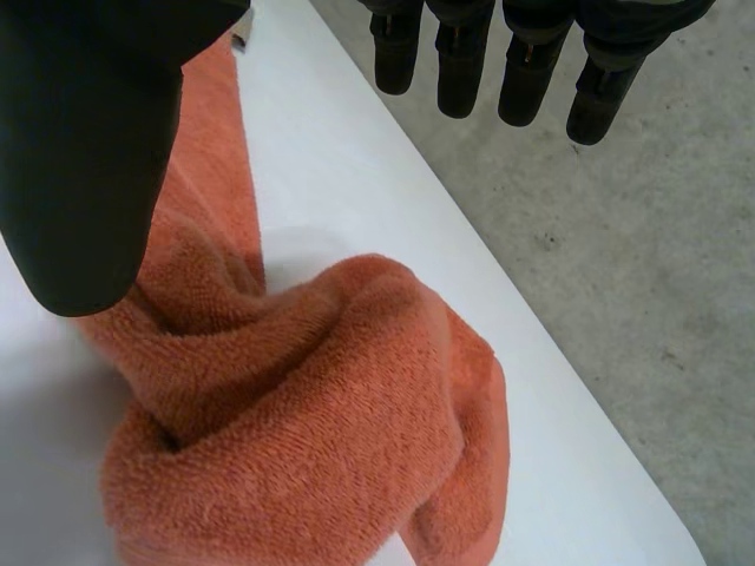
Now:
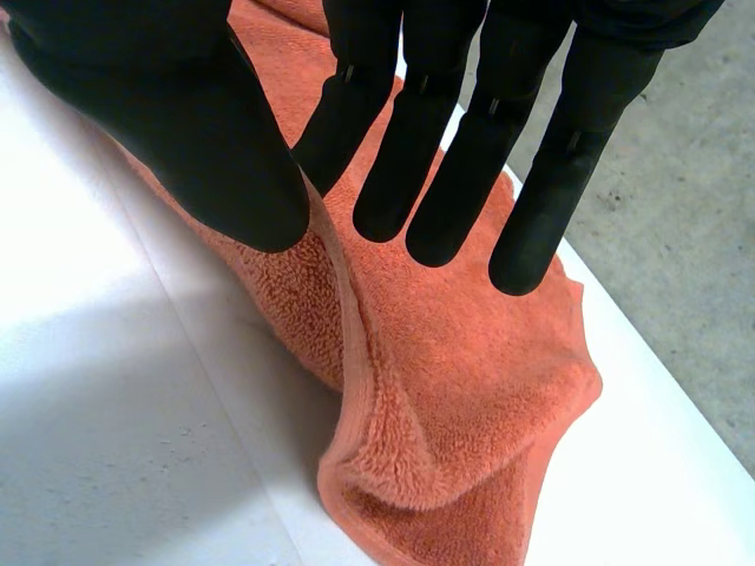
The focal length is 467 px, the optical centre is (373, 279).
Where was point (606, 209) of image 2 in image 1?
[542, 249]
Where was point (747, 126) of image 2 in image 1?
[660, 185]
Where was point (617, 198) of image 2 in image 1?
[552, 240]
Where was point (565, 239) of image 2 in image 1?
[505, 274]
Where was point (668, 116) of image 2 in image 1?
[596, 169]
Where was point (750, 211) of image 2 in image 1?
[662, 259]
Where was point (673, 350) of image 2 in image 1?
[596, 377]
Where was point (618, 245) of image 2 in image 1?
[552, 282]
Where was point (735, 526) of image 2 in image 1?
[640, 537]
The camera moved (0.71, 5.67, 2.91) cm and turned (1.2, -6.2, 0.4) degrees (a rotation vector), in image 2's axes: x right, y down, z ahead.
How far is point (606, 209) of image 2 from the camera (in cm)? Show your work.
In image 1: (542, 249)
Lens distortion: small
With the camera's turn undone = (542, 249) rotated by (-1.2, 6.2, -0.4) degrees = (601, 256)
Shift in y = 256 - 209 = 47 px
Pixels from centre = 256 - 279 = -23 px
Depth = (focal length * move down - pixels from centre * move ahead) / shift = (467 * 5.67 - (-23) * 2.91) / 47 = (2647.89 - (-66.93)) / 47 = 2714.82 / 47 = 57.8 cm
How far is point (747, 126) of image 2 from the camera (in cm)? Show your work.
In image 1: (660, 185)
Lens distortion: small
With the camera's turn undone = (660, 185) rotated by (-1.2, 6.2, -0.4) degrees = (733, 186)
Shift in y = 186 - 126 = 60 px
Pixels from centre = 186 - 279 = -93 px
Depth = (focal length * move down - pixels from centre * move ahead) / shift = (467 * 5.67 - (-93) * 2.91) / 60 = (2647.89 - (-270.63)) / 60 = 2918.52 / 60 = 48.6 cm
